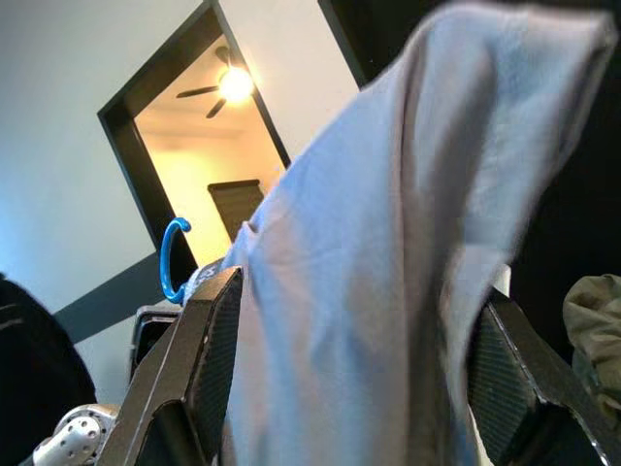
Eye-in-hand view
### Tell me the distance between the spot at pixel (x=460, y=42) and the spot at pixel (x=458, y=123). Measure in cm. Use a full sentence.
distance from the spot at pixel (x=460, y=42) to the spot at pixel (x=458, y=123) is roughly 1.8 cm

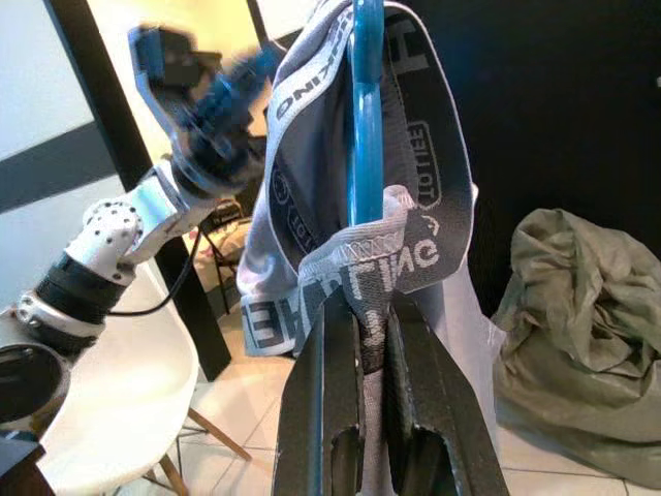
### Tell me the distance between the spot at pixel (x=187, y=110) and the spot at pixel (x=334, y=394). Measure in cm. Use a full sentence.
distance from the spot at pixel (x=187, y=110) to the spot at pixel (x=334, y=394) is roughly 29.7 cm

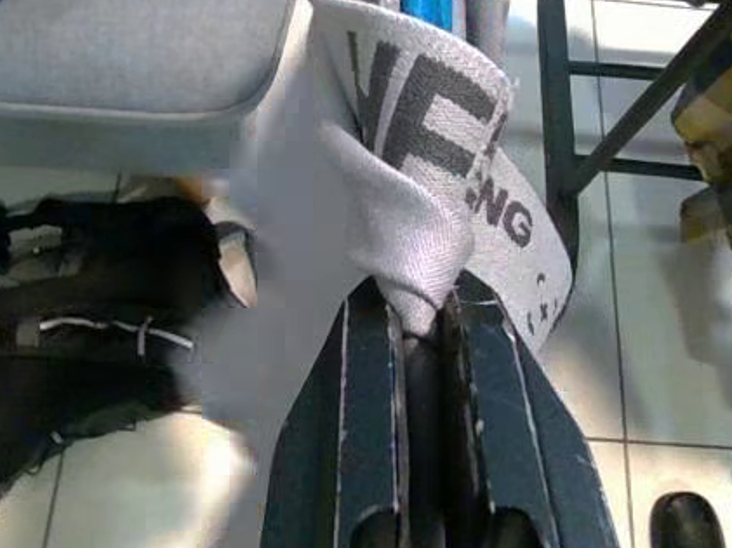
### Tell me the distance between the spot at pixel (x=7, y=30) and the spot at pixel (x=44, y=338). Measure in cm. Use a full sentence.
distance from the spot at pixel (x=7, y=30) to the spot at pixel (x=44, y=338) is roughly 33.3 cm

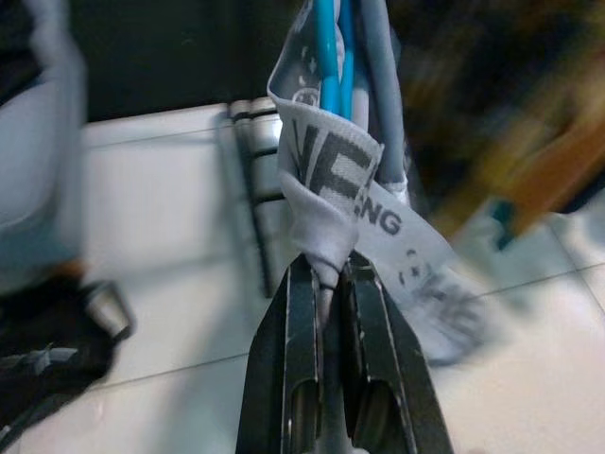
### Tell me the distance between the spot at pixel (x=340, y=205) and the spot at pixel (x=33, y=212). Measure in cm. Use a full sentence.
distance from the spot at pixel (x=340, y=205) to the spot at pixel (x=33, y=212) is roughly 59.5 cm

